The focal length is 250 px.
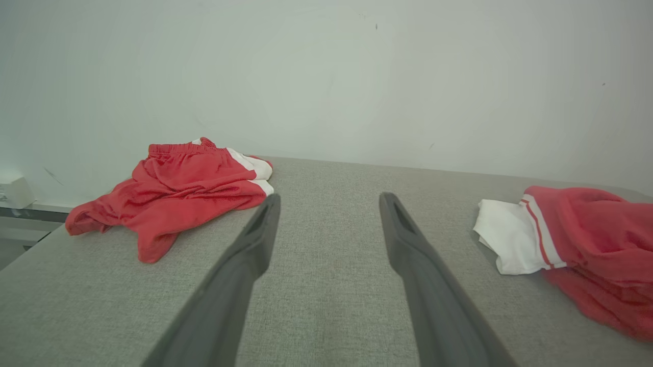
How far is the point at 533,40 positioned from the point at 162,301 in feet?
2.563

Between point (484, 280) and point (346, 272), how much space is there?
135mm

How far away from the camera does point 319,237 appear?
0.266 m

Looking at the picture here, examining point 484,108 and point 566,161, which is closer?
point 484,108

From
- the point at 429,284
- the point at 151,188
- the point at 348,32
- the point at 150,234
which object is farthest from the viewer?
the point at 348,32

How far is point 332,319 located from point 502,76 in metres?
0.638

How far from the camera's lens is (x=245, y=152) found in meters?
0.619

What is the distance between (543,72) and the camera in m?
0.536

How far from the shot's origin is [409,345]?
0.594 ft

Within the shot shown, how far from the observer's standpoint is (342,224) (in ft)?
0.944

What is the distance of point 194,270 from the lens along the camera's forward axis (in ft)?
0.729

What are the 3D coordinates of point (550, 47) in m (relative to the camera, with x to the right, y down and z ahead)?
(0.485, -0.325, 0.513)

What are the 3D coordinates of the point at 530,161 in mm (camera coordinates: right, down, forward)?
(531, -88, 635)

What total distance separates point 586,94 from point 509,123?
18.8 centimetres

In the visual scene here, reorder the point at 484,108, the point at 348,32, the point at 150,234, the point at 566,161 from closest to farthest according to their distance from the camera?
the point at 150,234 < the point at 348,32 < the point at 484,108 < the point at 566,161

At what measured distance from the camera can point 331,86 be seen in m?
0.550

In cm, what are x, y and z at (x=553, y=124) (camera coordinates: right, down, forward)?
(55.6, -17.6, 58.9)

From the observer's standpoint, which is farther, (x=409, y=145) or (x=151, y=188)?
(x=409, y=145)

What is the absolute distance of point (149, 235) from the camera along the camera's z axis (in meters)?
0.221

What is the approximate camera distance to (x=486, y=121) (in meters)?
0.587

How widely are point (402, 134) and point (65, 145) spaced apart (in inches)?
34.41

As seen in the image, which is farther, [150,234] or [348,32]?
[348,32]

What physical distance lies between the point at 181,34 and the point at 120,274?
0.515m
